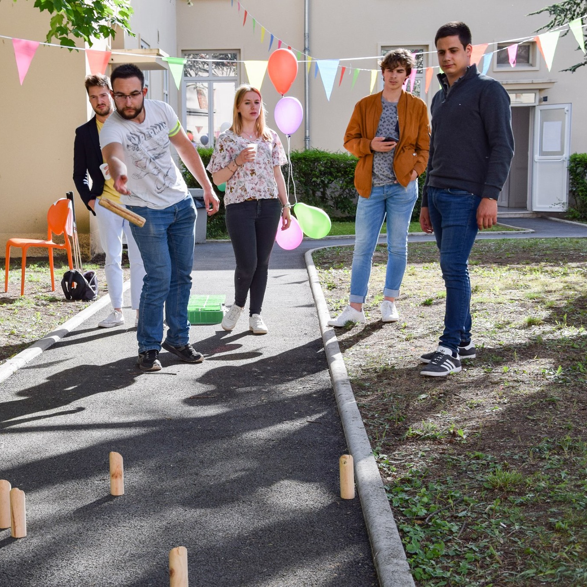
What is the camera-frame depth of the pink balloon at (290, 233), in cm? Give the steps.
Edge pixels: (277, 244), (300, 226)
Physical size parallel to the image plane: about 30.4 cm
Size in the image = sqrt((300 - 277)^2 + (244 - 226)^2) = 29 px
Focal length: about 790 px
Depth = focal length * physical size / size in the image = 790 * 30.4 / 29 = 828.1 cm
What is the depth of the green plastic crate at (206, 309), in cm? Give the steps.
Edge pixels: (187, 309), (225, 309)
Physical size parallel to the image plane: about 34.6 cm
Size in the image = 225 - 187 = 38 px
Depth = focal length * physical size / size in the image = 790 * 34.6 / 38 = 719.3 cm
